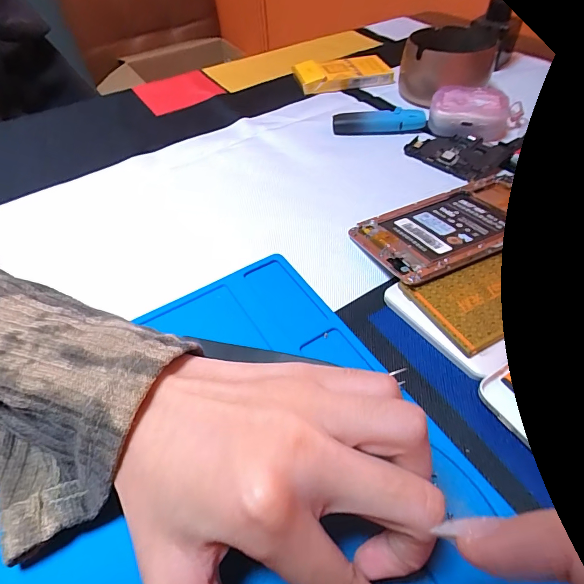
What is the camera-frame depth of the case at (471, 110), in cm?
33.7
